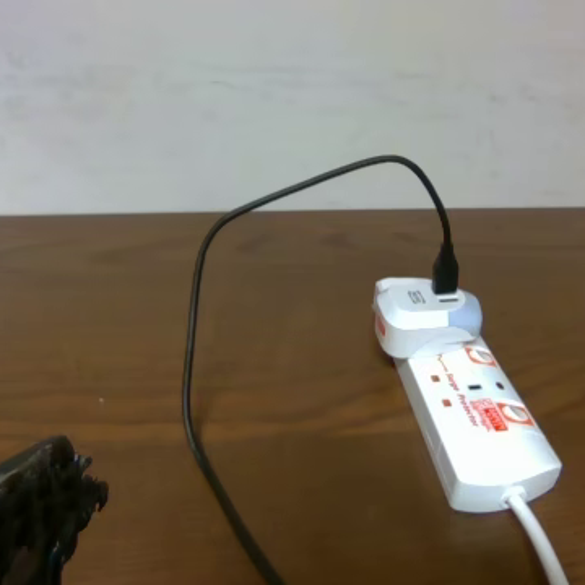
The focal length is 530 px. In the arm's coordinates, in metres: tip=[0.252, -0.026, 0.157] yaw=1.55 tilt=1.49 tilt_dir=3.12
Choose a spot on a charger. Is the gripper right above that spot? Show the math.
Charger: pixel (192, 325)
Where the gripper would land: below the image
Gap right in the image ≈ -0.110 m
Gap up in the image ≈ 0.275 m
Image right, in the arm's axes = (cos(yaw), sin(yaw)) = (cos(1.55), sin(1.55)) = (0.021, 1.000)
Image up, in the arm's axes = (-sin(yaw), cos(yaw)) = (-1.000, 0.021)
Move = gap right × image right + gap up × image up = -0.110 × (0.021, 1.000) + 0.275 × (-1.000, 0.021) = (-0.277, -0.104) m
Goal = tip + move = (0.252, -0.026) + (-0.277, -0.104) = (-0.025, -0.130) m
Length of the move = √((-0.277)² + (-0.104)²) = 0.296 m
Lined up (within 0.02 m)? 0.296 ≥ 0.02, so no
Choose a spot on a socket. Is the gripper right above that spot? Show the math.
Socket: pixel (480, 405)
Where the gripper would land: below the image
Gap right in the image ≈ 0.088 m
Gap up in the image ≈ 0.180 m
Image right, in the arm's axes = (cos(yaw), sin(yaw)) = (cos(1.55), sin(1.55)) = (0.021, 1.000)
Image up, in the arm's axes = (-sin(yaw), cos(yaw)) = (-1.000, 0.021)
Move = gap right × image right + gap up × image up = 0.088 × (0.021, 1.000) + 0.180 × (-1.000, 0.021) = (-0.178, 0.092) m
Goal = tip + move = (0.252, -0.026) + (-0.178, 0.092) = (0.074, 0.066) m
Length of the move = √((-0.178)² + 0.092²) = 0.200 m
Lined up (within 0.02 m)? 0.200 ≥ 0.02, so no
